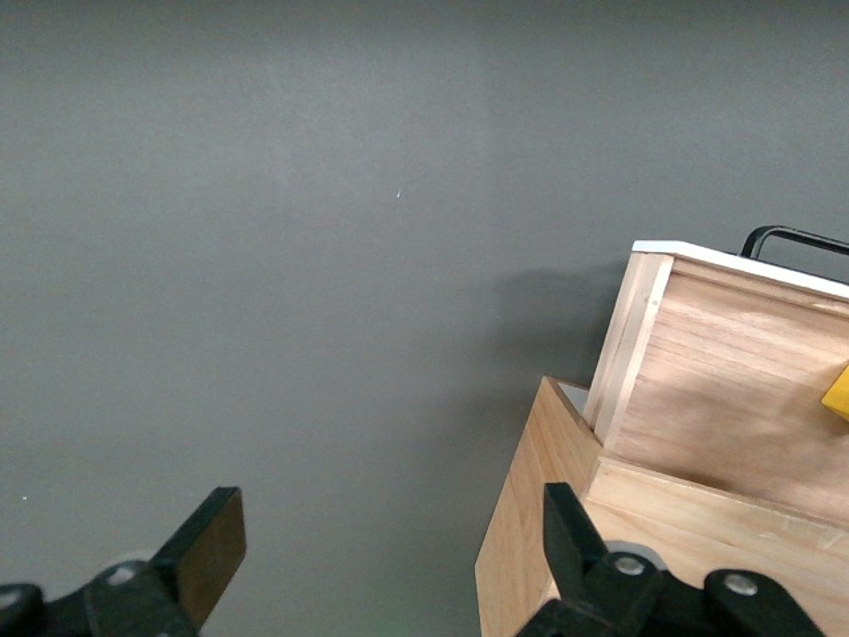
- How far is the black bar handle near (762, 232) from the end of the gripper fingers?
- Looks like 38.0 centimeters.
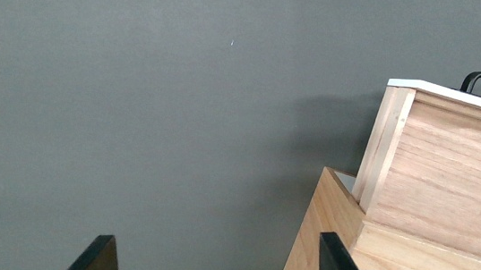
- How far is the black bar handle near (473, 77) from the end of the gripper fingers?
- Looks like 38.8 centimeters.
